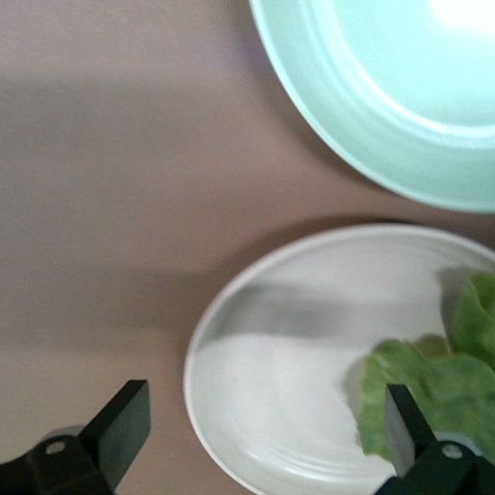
Q: how much to nudge the hand left or right for the pale beige plate at (290, 361)
(in inches)
A: 0.3 in right
Q: What lateral offset separates the green lettuce at (475, 383) from the gripper's fingertips?
[A] 4.1 in right
[B] 4.1 in left
A: [A] 4.1 in right
Q: Looking down the gripper's axis, how far ahead of the tips is the pale beige plate at (290, 361)?
[A] 5.3 in
[B] 0.5 in
[C] 1.1 in
[D] 2.4 in
A: [D] 2.4 in
Q: How much approach distance remains between the fingertips and the green lettuce at (475, 383)?
[A] 0.3 in
[B] 0.7 in
[C] 1.5 in
[D] 0.2 in
A: [C] 1.5 in
